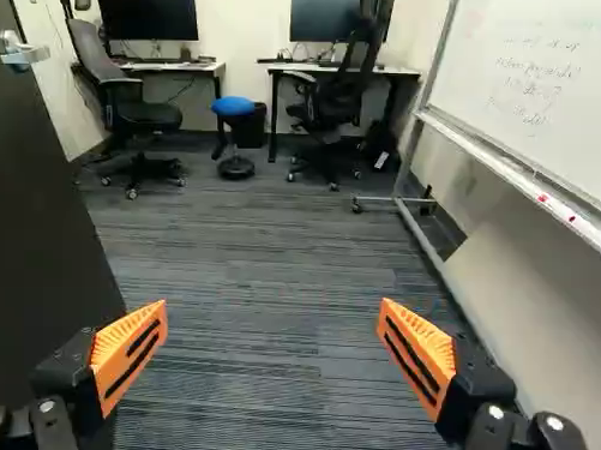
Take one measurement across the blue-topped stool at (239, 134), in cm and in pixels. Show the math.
Real size ≈ 61.3 cm
Edge pixels: (239, 97), (239, 179)
Apparent size = 179 - 97 = 82 px
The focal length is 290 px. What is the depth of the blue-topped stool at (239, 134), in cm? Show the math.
Distance = focal length × real size / apparent size = 290 × 61.3 / 82 = 216.8 cm
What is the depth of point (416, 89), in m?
2.396
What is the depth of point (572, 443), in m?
0.090
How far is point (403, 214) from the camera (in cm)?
184.4
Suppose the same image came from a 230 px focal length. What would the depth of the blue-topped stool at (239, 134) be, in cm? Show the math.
Distance = focal length × real size / apparent size = 230 × 61.3 / 82 = 171.9 cm
